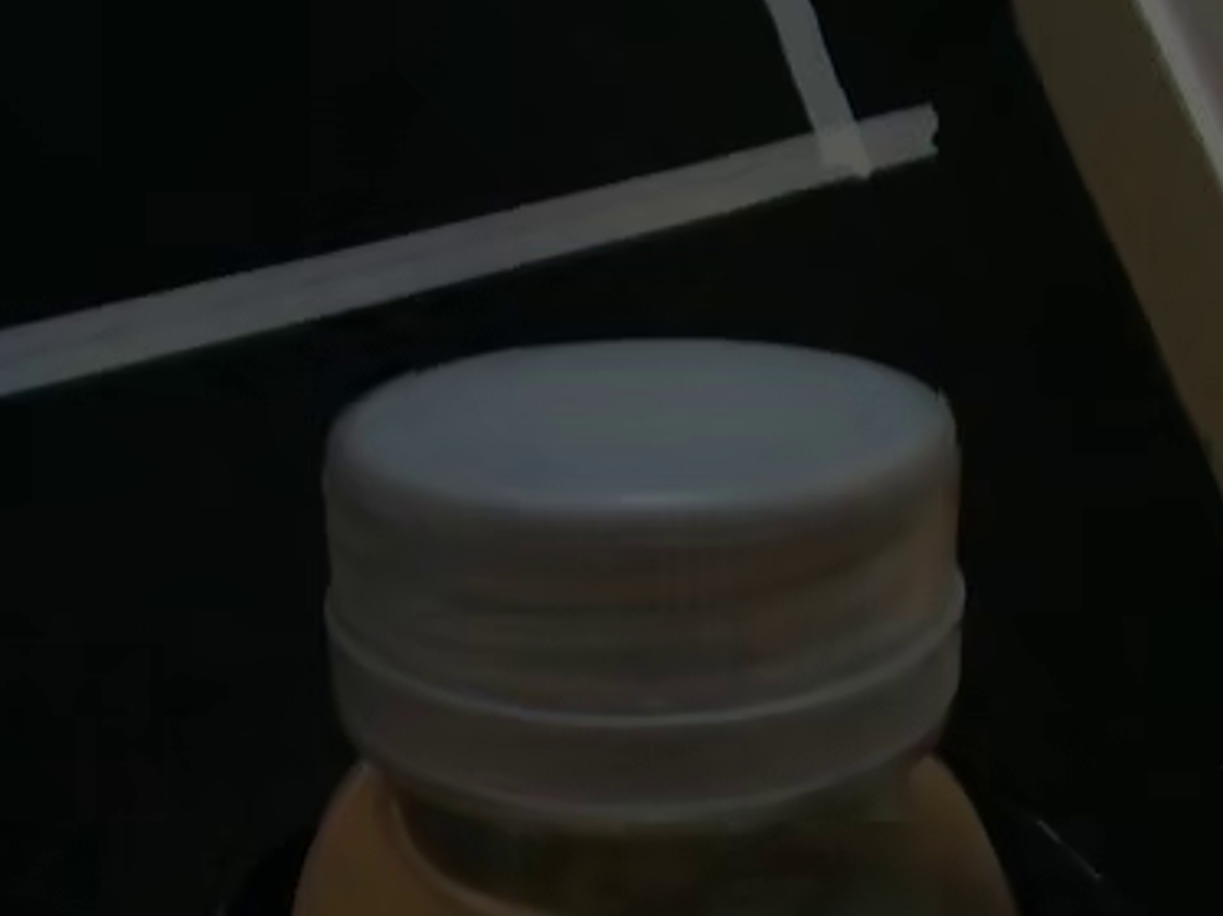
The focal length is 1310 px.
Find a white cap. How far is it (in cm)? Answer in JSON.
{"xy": [645, 590], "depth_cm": 6.0}
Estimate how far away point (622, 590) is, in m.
0.060
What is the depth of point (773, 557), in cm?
6.1
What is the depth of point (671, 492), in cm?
6.1
